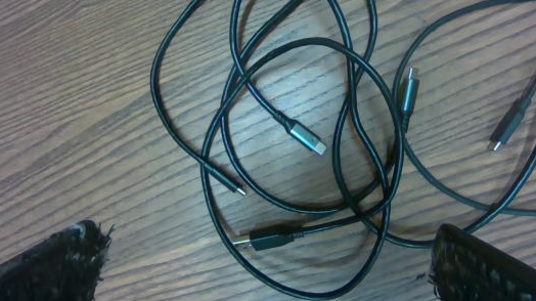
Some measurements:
Tell me whether the jaws would still fall short of the small plug near (514, 116) once pushed 11 inches along their axis. Answer yes or no.

No

is the small plug near (514, 116) left of the jaws
Answer yes or no.

No

